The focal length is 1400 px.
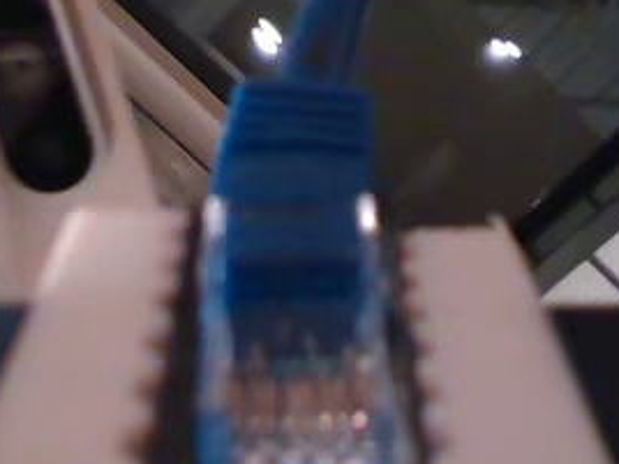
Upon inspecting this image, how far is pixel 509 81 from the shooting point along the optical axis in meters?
2.629

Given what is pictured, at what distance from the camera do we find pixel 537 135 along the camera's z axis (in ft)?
8.656

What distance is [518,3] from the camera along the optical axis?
2598 millimetres

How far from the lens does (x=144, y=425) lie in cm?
9.1

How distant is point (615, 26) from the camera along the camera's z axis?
2576mm
